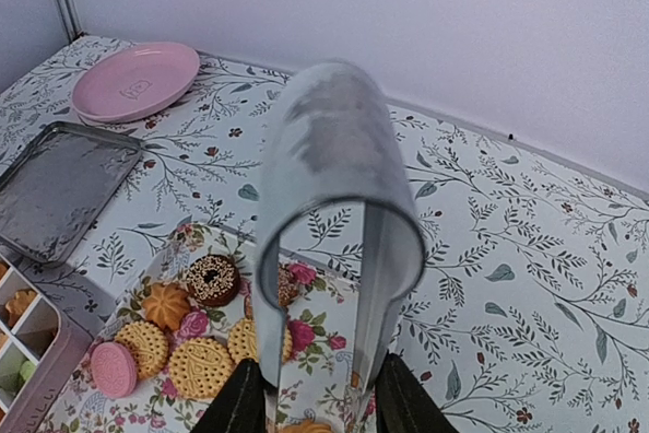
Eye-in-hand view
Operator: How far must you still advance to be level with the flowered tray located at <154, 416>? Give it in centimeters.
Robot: 6 cm
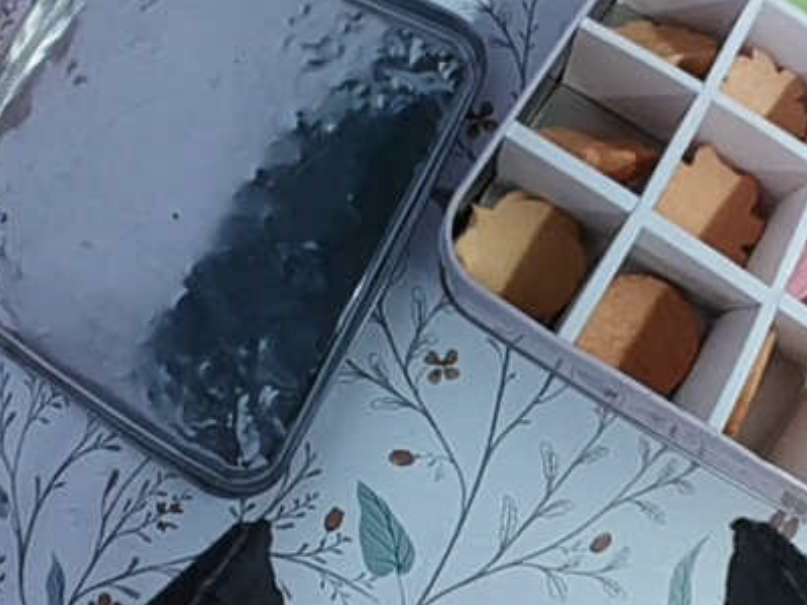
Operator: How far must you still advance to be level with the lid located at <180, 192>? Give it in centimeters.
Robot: 14 cm
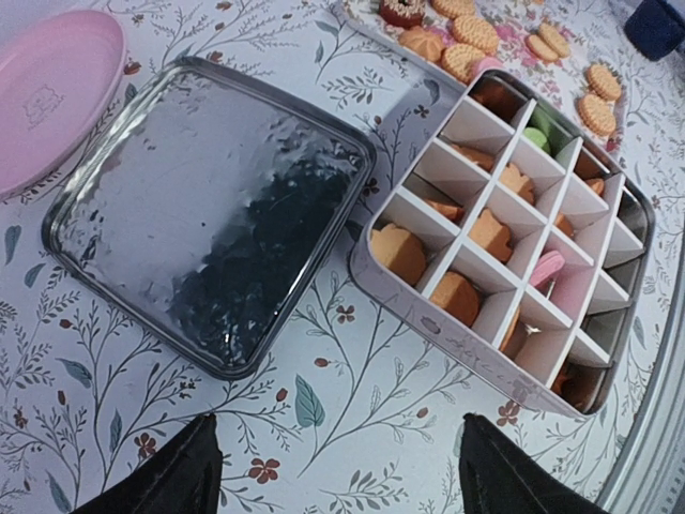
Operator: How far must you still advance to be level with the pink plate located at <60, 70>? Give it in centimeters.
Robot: 22 cm
